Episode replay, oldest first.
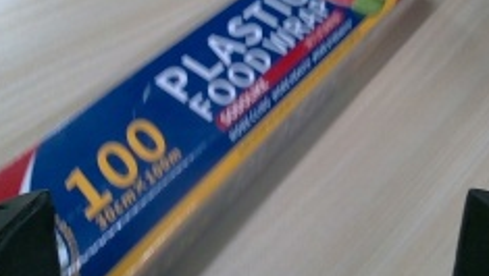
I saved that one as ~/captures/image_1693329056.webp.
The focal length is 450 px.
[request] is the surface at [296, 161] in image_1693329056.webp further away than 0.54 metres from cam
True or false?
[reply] false
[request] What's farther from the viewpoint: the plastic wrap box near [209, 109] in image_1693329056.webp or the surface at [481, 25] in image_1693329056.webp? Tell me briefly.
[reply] The surface at [481, 25] in image_1693329056.webp is deeper.
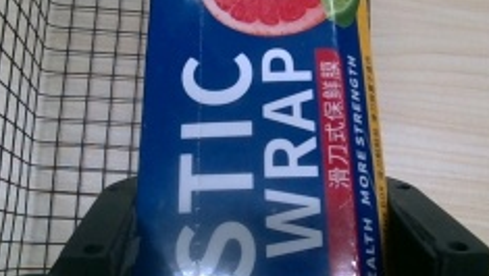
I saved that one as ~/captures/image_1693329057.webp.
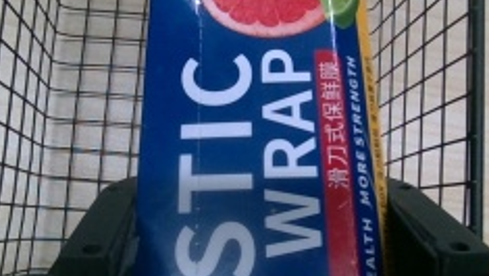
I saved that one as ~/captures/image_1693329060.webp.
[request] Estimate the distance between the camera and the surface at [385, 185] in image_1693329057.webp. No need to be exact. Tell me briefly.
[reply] Estimated at 0.09 metres.
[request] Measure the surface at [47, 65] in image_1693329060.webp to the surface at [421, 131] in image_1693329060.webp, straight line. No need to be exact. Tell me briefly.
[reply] About 0.17 metres apart.
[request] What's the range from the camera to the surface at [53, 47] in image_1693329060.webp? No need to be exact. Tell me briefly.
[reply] Maybe 0.20 metres.
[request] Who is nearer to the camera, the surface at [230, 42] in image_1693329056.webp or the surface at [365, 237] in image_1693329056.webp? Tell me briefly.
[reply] The surface at [230, 42] in image_1693329056.webp is closer.
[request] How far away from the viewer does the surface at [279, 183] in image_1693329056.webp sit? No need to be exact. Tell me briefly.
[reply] The surface at [279, 183] in image_1693329056.webp sits about 0.21 metres away.
